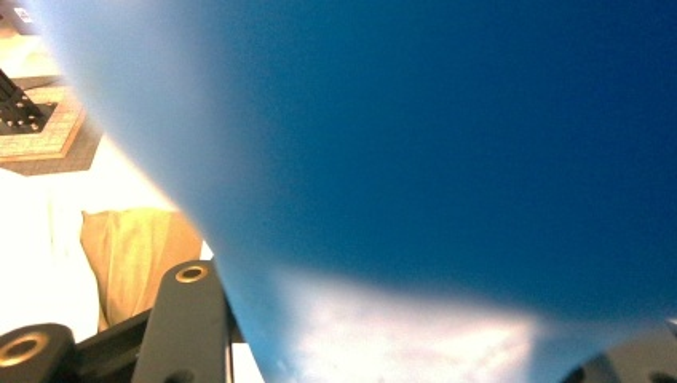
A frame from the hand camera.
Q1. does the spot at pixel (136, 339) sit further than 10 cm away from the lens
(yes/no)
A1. no

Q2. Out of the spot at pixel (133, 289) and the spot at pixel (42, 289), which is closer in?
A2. spot at pixel (42, 289)

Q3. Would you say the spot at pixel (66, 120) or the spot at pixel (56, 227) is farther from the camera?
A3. spot at pixel (66, 120)

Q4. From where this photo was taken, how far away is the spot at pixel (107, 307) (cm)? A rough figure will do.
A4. 37

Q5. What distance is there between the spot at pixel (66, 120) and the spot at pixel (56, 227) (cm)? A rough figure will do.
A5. 121

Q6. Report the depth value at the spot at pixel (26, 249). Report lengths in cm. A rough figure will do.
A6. 30

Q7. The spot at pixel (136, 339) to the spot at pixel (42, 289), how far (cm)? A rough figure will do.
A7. 33

